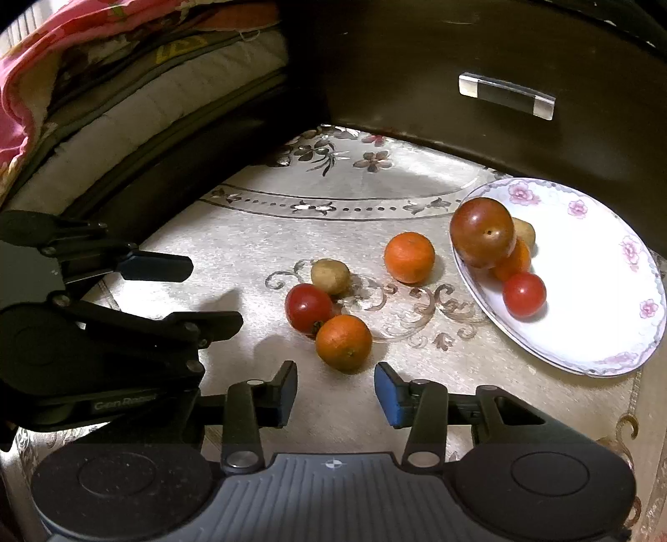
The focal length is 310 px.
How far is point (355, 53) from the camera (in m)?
0.266
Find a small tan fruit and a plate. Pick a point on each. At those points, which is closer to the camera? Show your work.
Small tan fruit: pixel (329, 275), depth ≈ 19.7 cm
Plate: pixel (600, 322), depth ≈ 15.4 cm
Compare the depths: 15.4 < 19.7
Closer to the camera: plate
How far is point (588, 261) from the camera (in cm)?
18.5
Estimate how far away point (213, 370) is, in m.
0.185
